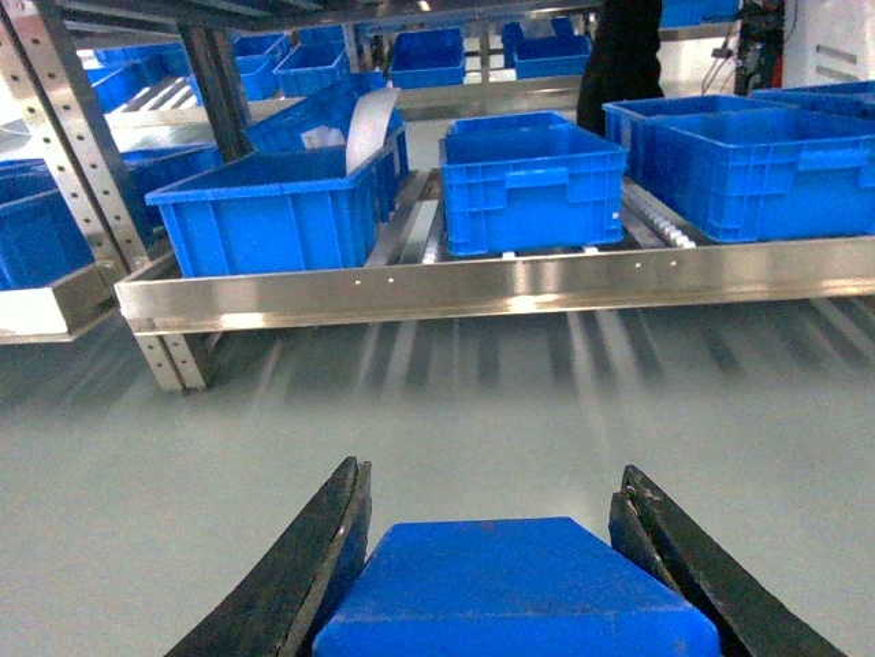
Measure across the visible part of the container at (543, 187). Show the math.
True size ~ 30.4 cm
Endpoints: (445, 195), (620, 181)
Size in the image = sqrt((620 - 445)**2 + (195 - 181)**2) = 176 px
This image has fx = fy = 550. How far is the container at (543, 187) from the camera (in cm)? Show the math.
Depth = focal length * true size / size in the image = 550 * 30.4 / 176 = 95.0 cm
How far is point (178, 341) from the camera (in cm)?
121.5
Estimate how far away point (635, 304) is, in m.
0.94
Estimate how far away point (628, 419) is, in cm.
110.2
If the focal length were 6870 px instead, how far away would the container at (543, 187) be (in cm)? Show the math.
Depth = focal length * true size / size in the image = 6870 * 30.4 / 176 = 1186.6 cm
